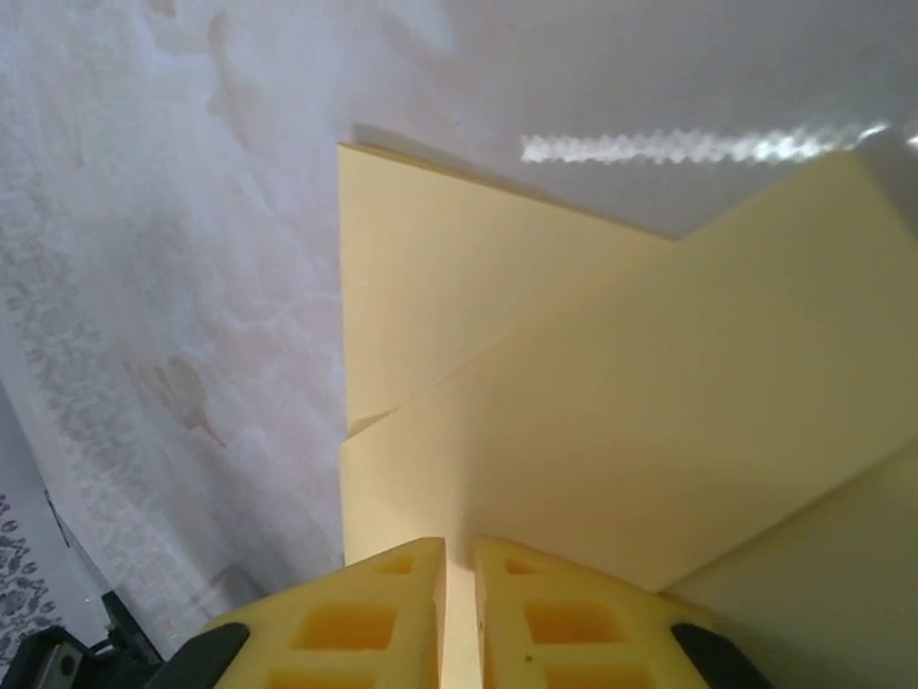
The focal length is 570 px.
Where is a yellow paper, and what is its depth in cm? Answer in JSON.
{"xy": [636, 437], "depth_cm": 6.5}
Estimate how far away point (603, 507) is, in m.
0.072
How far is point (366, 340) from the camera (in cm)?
9.5
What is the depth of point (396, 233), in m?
0.081
